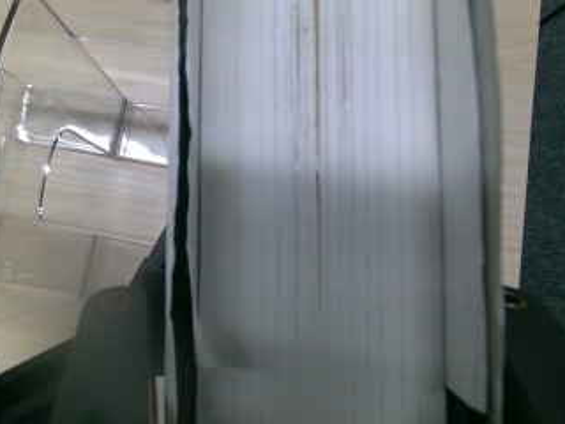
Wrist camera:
1. does point (128,48) exceed 600 mm in distance from the camera
Reply YES or NO.
NO
2. Which has the larger depth value, point (394,299) or point (60,108)?
point (60,108)
3. need distance point (128,48) to point (59,30)
No need to be exact.
104 mm
